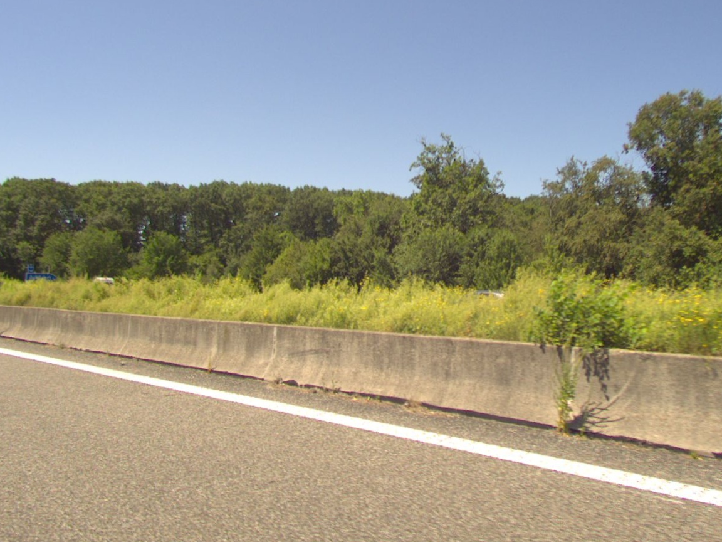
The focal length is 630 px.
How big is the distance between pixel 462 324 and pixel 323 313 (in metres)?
2.61

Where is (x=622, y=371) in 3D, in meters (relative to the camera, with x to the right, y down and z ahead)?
(2.37, 0.88, 5.54)

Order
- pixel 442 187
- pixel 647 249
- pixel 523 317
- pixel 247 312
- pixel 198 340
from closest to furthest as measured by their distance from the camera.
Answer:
pixel 523 317 → pixel 198 340 → pixel 247 312 → pixel 647 249 → pixel 442 187

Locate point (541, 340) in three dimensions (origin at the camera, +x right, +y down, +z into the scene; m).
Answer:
(1.85, 0.69, 6.31)

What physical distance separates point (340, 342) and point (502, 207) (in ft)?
168

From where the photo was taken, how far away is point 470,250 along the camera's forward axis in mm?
49690

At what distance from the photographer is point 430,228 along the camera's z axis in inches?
2085

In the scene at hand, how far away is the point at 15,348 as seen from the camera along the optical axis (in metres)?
14.4

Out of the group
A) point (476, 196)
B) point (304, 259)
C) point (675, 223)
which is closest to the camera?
point (675, 223)

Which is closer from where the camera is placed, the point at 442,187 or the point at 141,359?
the point at 141,359

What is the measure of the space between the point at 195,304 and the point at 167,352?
1.32m

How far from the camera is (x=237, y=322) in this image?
10316 millimetres

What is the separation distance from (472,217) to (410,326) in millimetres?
47081

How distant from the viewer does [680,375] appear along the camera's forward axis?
519cm

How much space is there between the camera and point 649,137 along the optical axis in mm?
46305

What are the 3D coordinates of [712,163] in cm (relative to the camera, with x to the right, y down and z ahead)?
(2394, -712, 4145)

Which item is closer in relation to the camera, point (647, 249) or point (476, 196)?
point (647, 249)

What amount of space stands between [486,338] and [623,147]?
4578cm

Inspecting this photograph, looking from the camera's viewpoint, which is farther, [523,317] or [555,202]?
[555,202]

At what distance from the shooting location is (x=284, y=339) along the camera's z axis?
885 cm

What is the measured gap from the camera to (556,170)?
66837 millimetres

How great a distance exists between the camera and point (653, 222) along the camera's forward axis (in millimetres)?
45010

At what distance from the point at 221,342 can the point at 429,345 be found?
403 cm
